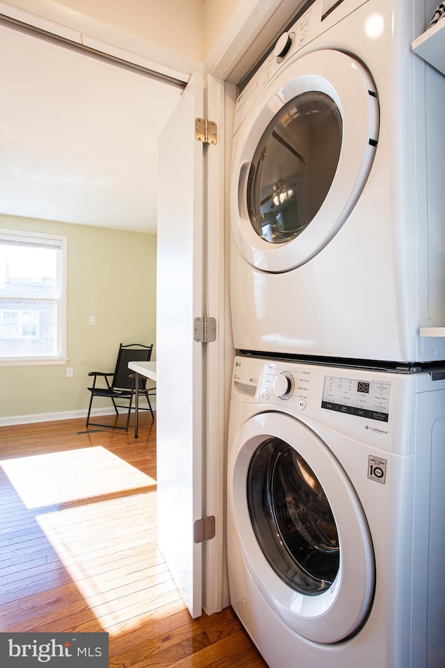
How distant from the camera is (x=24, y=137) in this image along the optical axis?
7.63 ft

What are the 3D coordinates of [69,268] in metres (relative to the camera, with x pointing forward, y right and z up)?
(4.18, -1.82, 0.78)

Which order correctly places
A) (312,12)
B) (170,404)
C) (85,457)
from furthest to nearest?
(85,457) → (170,404) → (312,12)

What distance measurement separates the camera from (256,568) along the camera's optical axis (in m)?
1.05

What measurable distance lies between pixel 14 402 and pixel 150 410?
149 centimetres

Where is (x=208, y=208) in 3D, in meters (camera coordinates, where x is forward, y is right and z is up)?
(1.28, -0.05, 0.45)

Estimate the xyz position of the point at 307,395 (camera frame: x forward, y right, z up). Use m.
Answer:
(0.87, 0.21, -0.15)

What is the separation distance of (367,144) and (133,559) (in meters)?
1.86

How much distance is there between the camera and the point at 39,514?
207 cm

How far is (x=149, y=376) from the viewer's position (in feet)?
7.38

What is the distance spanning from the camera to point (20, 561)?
1.64 meters

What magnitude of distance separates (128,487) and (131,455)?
2.01 feet

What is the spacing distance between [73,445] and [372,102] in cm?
341

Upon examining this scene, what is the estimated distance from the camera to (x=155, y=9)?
123 centimetres

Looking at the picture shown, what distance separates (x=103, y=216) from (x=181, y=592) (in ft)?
11.9

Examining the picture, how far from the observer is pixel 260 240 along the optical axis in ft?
3.50

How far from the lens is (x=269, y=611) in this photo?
1.02m

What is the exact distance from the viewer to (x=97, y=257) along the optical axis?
170 inches

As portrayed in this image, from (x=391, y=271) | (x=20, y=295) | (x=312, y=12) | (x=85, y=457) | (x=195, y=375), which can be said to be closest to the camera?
(x=391, y=271)

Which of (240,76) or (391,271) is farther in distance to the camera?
(240,76)

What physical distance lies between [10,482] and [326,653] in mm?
2429

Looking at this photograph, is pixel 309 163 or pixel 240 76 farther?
pixel 240 76
